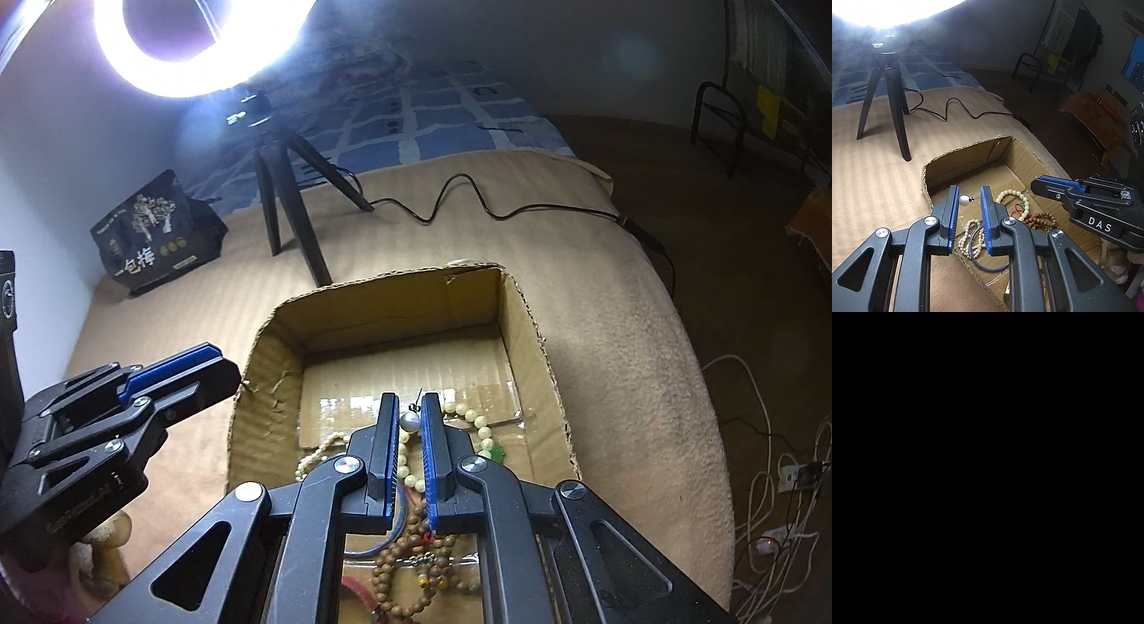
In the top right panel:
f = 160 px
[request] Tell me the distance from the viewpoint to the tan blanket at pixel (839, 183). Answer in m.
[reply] 0.16 m
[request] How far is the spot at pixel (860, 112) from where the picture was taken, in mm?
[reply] 266 mm
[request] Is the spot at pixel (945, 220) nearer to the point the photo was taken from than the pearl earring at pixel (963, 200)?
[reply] yes
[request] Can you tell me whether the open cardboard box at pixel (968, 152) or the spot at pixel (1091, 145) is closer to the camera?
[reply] the open cardboard box at pixel (968, 152)
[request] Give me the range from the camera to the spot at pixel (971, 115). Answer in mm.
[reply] 374 mm
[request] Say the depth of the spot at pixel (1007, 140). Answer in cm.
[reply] 26 cm
